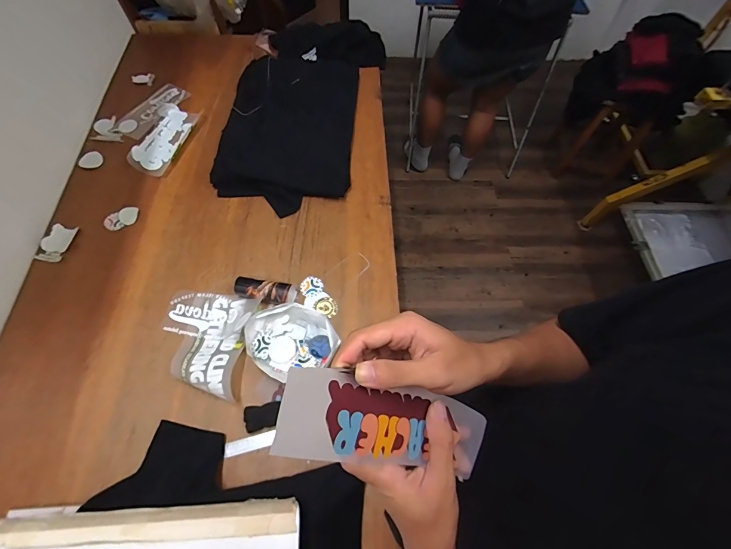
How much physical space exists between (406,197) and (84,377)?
5.357 ft

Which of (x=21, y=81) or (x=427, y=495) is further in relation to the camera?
(x=21, y=81)

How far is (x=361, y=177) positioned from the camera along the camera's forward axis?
3.324 ft

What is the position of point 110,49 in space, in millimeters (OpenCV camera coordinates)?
(-870, -764, 1181)

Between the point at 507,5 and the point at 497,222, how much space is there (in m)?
1.051

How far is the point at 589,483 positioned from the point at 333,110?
111.2 centimetres

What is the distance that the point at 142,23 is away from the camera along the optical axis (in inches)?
50.86

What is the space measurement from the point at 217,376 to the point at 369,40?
3.976 feet

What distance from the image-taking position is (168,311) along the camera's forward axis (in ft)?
2.674

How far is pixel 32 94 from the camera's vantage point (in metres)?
0.916

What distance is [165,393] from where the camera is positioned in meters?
0.734

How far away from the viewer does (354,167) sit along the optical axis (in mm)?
1017

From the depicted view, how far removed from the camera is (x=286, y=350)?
2.539 ft

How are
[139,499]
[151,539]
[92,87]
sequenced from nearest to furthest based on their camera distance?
[151,539], [139,499], [92,87]

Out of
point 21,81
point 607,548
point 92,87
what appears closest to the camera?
point 607,548

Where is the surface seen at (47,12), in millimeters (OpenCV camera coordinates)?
(-895, -736, 976)

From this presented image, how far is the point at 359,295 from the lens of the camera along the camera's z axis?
2.822 feet

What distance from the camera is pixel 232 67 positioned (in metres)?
1.227

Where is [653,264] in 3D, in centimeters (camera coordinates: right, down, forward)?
(134.8, -4.6, 162.2)

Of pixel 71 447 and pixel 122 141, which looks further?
pixel 122 141

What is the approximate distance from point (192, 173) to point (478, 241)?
1.437 m

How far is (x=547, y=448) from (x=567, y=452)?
0.86 inches

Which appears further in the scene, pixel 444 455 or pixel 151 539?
pixel 151 539
